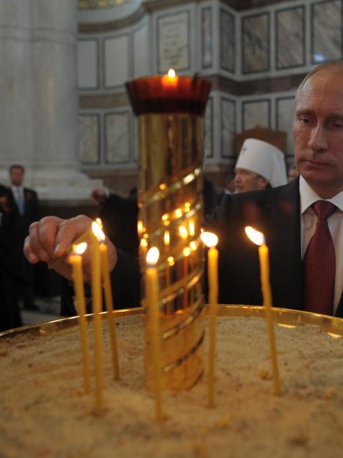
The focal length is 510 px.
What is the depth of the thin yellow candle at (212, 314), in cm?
65.5
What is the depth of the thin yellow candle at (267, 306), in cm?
67.1
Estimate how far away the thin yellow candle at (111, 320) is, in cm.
80.3
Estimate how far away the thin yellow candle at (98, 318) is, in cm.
64.2
